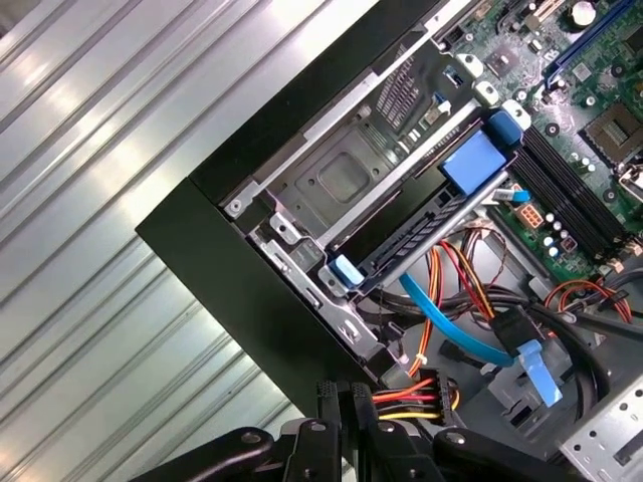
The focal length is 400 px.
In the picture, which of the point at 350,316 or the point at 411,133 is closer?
the point at 350,316

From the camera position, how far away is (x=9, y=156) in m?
0.37

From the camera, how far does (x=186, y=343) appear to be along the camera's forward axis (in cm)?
37.0

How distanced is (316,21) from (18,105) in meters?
0.29

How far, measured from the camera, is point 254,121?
18.5 centimetres

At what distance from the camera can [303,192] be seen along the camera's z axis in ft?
1.18

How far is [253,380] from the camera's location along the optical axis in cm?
36.9

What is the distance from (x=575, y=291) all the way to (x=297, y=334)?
28.2 cm

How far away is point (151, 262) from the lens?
36.9cm

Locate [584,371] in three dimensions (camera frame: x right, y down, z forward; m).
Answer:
(0.174, 0.083, 0.260)

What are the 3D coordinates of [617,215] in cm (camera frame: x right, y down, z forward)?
(26.0, -2.7, 34.5)

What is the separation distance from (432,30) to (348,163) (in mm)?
174

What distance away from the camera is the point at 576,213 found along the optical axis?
33.8 centimetres

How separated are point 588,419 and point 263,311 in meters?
0.17

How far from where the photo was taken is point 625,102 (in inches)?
13.38

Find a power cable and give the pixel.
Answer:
(396, 399)

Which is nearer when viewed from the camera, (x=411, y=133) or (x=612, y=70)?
(x=411, y=133)

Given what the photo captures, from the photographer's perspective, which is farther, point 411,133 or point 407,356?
point 407,356
